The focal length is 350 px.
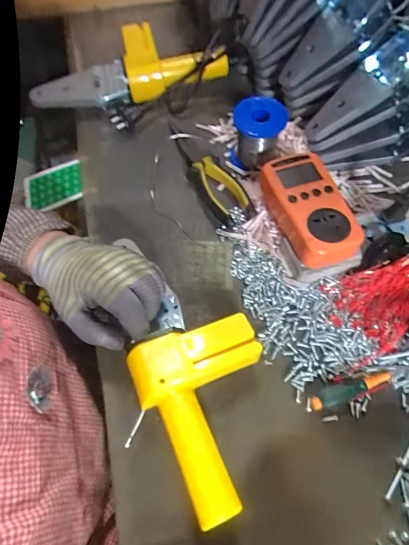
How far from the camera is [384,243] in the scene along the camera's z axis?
34.8 cm

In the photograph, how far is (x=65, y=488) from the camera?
0.855ft

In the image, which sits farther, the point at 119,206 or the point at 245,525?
the point at 119,206

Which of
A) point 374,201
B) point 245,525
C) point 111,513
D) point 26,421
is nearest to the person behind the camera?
point 26,421

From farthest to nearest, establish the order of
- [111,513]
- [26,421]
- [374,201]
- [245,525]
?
1. [374,201]
2. [111,513]
3. [245,525]
4. [26,421]

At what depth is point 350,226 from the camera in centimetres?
33.2

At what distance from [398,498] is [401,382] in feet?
0.317

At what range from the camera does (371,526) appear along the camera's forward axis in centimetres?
27.4

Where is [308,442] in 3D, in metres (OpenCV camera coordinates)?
(0.094, 0.154, 0.308)

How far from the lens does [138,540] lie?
0.271 meters

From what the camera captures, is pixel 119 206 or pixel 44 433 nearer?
pixel 44 433

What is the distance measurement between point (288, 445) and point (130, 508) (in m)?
0.144

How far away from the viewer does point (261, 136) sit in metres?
0.398

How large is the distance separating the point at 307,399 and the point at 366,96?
32.6cm

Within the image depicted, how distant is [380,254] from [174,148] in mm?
283

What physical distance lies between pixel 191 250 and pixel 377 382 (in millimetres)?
232

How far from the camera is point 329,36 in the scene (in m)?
0.406

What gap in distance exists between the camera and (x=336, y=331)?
1.131 feet

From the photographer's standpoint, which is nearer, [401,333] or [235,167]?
[401,333]

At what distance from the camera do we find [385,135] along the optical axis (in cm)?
40.8

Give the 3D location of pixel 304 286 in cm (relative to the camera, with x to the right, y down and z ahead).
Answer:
(10.5, 1.4, 36.2)

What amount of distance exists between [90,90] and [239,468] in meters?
0.508

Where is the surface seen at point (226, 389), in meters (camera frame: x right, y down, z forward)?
(0.021, 0.110, 0.323)
